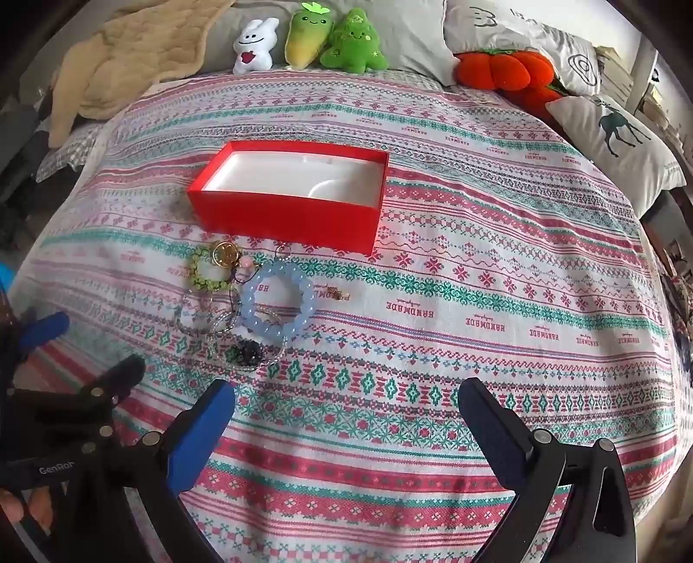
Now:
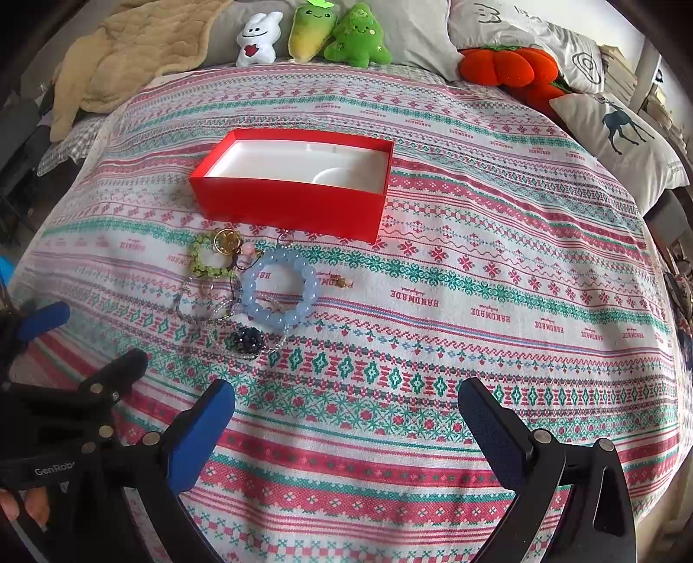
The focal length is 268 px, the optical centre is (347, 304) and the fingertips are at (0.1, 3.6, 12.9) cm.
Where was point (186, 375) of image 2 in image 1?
[188, 386]
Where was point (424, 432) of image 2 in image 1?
[419, 440]
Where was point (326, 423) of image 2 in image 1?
[324, 432]
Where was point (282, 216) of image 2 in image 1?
[279, 229]
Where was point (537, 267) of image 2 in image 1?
[533, 275]
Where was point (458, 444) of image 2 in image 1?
[452, 451]
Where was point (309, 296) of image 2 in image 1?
[306, 309]
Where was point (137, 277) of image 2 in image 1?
[138, 289]
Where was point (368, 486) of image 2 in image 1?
[365, 492]
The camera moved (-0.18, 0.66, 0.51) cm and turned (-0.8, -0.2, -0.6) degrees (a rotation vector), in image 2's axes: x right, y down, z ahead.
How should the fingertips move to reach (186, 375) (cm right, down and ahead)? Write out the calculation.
In image 1: (188, 386)
Lens distortion: too large to triangulate
Depth: about 16.7 cm
Right of the camera: about -11.9 cm
Down from the camera: about 5.2 cm
From the fingertips = (right, down, depth) - fingertips = (-11.9, 5.2, 16.7) - (0.1, 3.6, 12.9) = (-12.0, 1.6, 3.8) cm
If I closed now, would that point be between the fingertips? no
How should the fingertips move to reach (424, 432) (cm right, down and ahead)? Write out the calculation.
In image 1: (419, 440)
Lens distortion: too large to triangulate
Depth: about 16.0 cm
Right of the camera: about 5.2 cm
Down from the camera: about 8.6 cm
From the fingertips = (right, down, depth) - fingertips = (5.2, 8.6, 16.0) - (0.1, 3.6, 12.9) = (5.1, 5.0, 3.1) cm
If I closed now, would that point be between the fingertips? no
